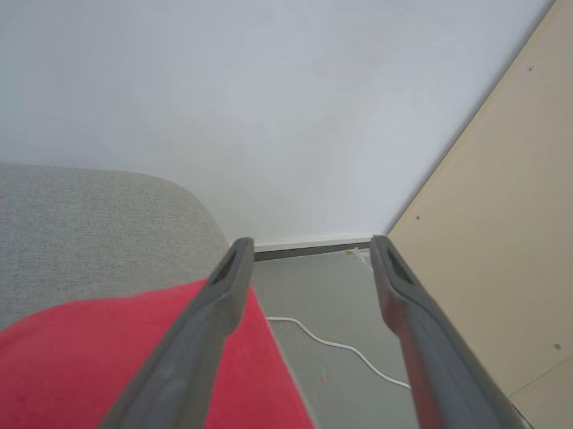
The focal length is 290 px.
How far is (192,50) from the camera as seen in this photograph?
0.432 metres

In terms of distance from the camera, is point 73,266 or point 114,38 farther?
point 114,38

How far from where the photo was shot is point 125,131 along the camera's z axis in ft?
1.554

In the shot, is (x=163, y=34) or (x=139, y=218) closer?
(x=139, y=218)

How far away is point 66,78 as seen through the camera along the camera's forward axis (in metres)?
0.412

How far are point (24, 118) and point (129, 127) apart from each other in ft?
0.396

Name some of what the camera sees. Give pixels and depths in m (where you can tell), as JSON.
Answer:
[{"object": "floor", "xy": [321, 310]}, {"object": "white cable", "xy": [345, 346]}, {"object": "cushion", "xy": [58, 226], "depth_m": 0.263}]

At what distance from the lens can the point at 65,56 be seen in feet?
1.303

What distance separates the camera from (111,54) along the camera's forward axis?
414 millimetres

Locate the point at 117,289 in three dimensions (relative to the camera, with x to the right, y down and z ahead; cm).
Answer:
(-12.8, 5.8, 23.5)

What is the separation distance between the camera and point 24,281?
21.1cm

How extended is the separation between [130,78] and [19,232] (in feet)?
0.915

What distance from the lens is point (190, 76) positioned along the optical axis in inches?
17.86

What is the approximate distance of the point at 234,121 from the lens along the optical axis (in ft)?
1.679

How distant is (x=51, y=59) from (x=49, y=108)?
0.063m

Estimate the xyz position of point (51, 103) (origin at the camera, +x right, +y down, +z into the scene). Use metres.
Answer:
(-0.306, -0.144, 0.421)

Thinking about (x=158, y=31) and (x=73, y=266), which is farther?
(x=158, y=31)

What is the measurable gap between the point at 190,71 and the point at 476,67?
1.785 ft
